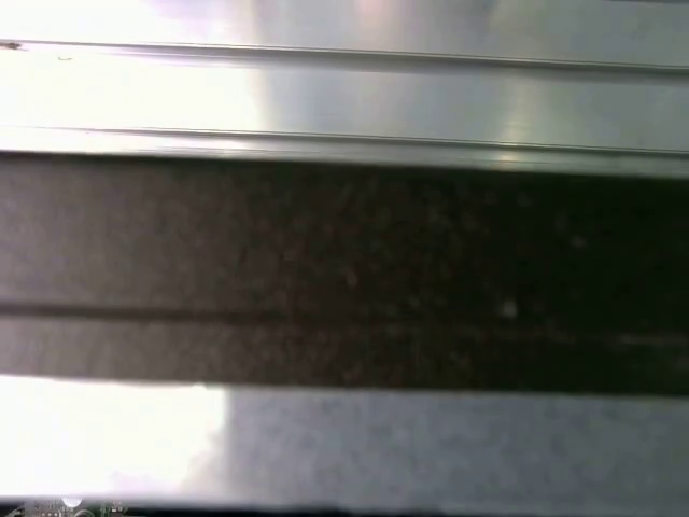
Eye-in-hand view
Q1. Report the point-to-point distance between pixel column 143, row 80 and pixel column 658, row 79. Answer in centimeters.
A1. 24.8 centimetres

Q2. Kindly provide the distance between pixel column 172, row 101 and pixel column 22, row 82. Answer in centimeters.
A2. 7.3 centimetres

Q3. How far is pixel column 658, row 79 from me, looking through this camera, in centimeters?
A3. 20.4 centimetres

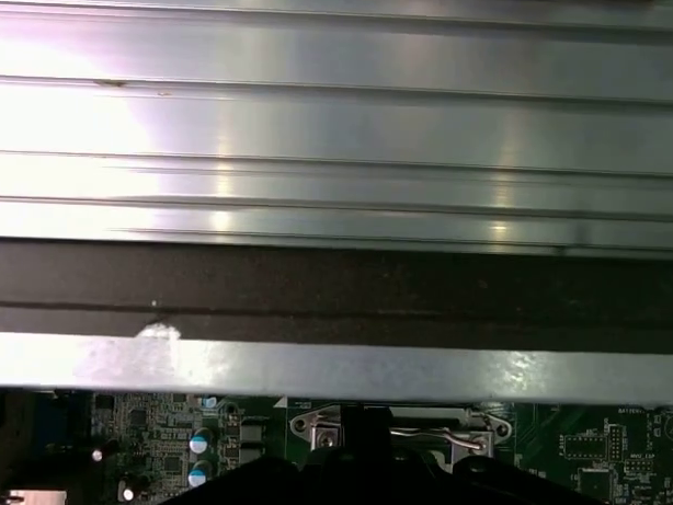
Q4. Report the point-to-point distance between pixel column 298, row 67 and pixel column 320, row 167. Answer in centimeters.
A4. 5.5 centimetres

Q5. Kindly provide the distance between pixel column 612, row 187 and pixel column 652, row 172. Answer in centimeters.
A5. 2.4 centimetres

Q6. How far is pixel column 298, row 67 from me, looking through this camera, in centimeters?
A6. 23.4 centimetres

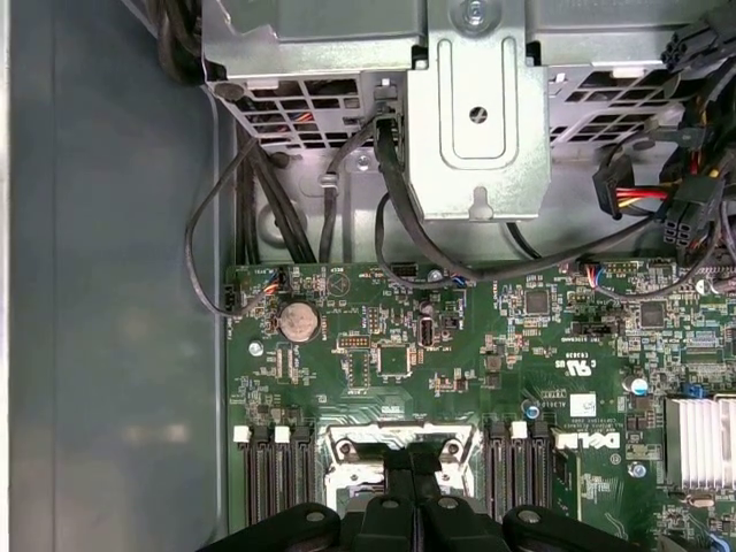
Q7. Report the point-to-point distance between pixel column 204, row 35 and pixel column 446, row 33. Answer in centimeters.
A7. 8.6 centimetres

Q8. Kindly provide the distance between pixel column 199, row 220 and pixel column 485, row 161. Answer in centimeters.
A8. 13.5 centimetres

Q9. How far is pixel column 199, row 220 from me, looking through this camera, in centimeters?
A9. 21.5 centimetres

